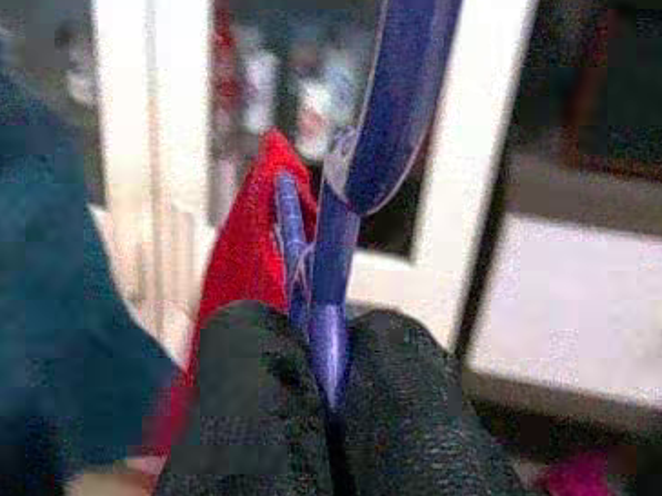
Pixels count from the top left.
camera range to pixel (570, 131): 79.8 centimeters
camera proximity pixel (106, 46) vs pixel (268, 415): pixel (268, 415)
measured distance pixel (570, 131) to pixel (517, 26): 14.4 centimeters
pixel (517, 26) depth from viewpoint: 71.0 centimeters
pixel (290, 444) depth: 6.6 centimeters
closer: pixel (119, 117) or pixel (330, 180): pixel (330, 180)
